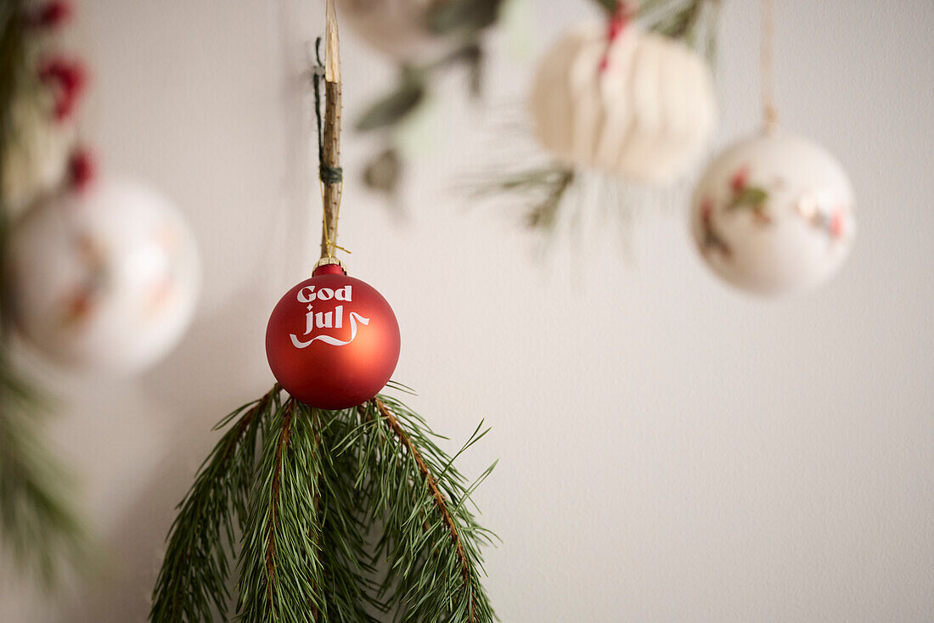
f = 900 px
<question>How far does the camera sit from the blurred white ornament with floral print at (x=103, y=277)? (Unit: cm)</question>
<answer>About 37.8 cm from the camera.</answer>
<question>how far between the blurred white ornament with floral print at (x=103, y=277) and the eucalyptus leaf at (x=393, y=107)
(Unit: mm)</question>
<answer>~152 mm</answer>
